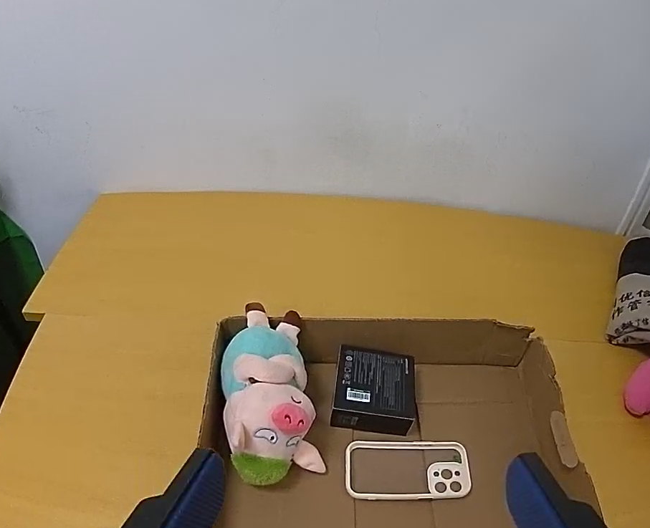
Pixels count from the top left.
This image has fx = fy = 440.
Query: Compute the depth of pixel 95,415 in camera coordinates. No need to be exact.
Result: 21 inches
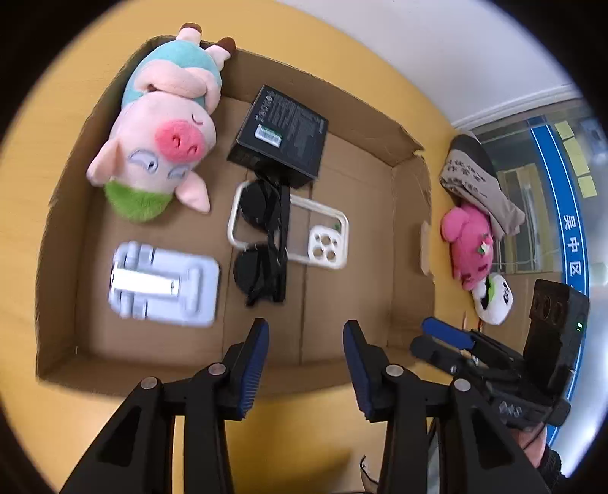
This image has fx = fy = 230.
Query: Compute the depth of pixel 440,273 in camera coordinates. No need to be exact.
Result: 19 inches
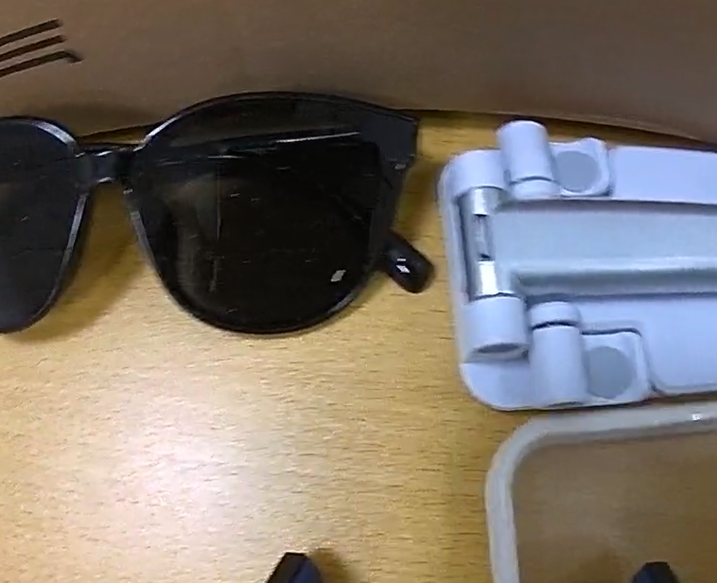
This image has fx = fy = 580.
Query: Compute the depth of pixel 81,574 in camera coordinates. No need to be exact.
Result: 5 inches
